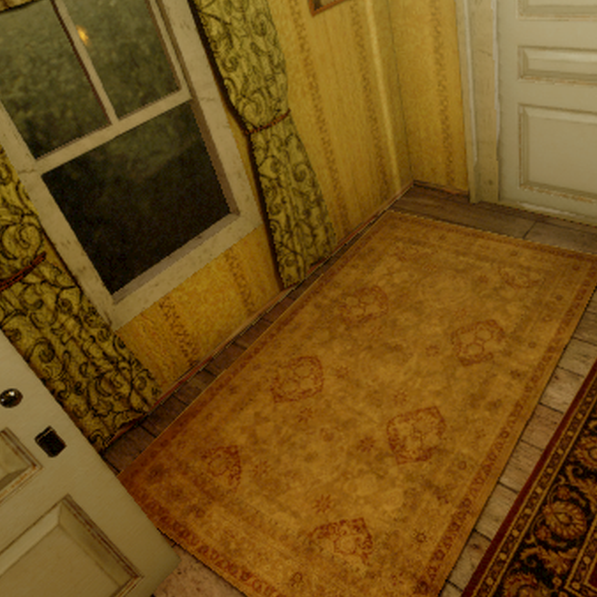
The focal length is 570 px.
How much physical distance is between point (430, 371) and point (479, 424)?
42cm

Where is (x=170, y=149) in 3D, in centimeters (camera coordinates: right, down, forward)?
(-64, -78, 299)

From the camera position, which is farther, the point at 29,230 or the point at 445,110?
the point at 445,110

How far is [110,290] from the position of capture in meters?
3.01

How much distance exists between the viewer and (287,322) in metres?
3.59

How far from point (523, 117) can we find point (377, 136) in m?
1.03

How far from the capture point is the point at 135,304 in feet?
9.87

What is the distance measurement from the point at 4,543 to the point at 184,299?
1527 mm

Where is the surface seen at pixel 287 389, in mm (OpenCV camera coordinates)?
(-43, 491, 3166)

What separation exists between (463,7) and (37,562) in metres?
3.41

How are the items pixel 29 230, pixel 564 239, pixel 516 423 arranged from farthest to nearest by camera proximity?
pixel 564 239 → pixel 516 423 → pixel 29 230

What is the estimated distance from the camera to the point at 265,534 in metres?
2.56

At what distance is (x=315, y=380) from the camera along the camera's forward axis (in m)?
3.16

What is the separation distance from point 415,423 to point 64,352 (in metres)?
1.67

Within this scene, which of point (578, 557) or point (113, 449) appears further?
point (113, 449)

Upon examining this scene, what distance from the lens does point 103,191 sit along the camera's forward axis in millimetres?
2816

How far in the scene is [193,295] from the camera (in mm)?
3275

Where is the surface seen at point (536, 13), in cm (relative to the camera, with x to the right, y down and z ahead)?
(139, -166, 305)

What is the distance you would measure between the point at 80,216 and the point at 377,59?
7.20ft

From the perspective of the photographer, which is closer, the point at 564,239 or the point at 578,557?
the point at 578,557

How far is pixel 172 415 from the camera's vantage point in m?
3.27

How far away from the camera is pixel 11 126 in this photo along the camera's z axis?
242cm

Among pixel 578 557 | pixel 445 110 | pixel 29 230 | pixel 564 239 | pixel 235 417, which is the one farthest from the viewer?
pixel 445 110
